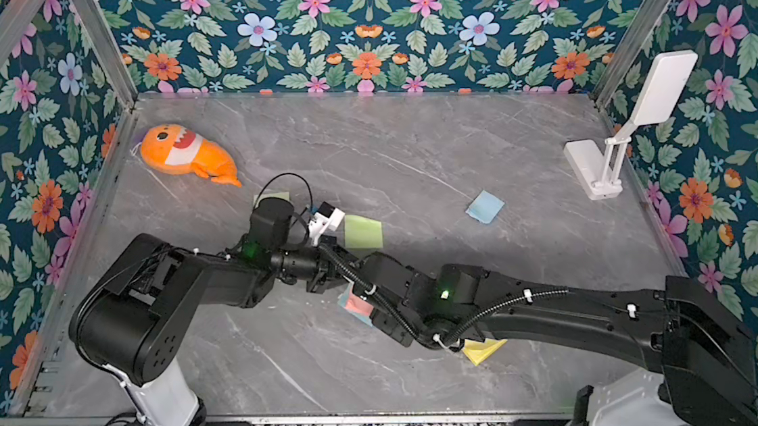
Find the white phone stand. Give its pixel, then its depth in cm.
(606, 181), 102.8 cm
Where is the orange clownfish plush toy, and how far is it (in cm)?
(176, 149), 101.7 cm
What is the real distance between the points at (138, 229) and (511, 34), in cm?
91.2
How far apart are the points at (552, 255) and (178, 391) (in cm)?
71.2
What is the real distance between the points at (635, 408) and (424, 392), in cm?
34.1
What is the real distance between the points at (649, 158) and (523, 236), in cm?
37.2
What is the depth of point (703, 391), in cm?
41.6
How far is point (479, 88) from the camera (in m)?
1.26
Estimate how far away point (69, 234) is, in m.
1.02
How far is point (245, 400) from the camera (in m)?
0.80
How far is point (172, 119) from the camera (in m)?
1.19
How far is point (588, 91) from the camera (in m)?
1.26
